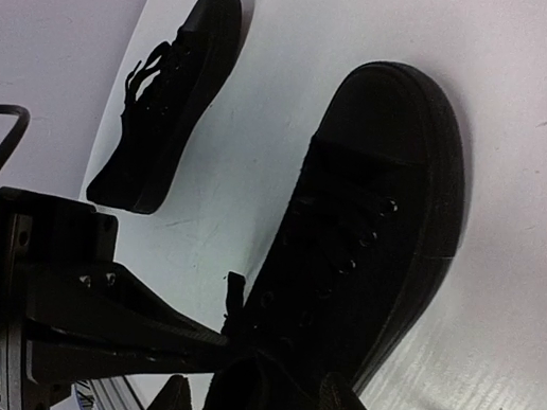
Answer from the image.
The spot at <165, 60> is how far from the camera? 0.324 metres.
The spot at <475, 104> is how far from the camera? 0.169 metres.
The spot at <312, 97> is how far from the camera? 0.250 metres.
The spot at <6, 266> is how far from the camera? 0.116 metres.
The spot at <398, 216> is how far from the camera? 0.155 metres.
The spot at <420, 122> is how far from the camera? 0.150 metres.
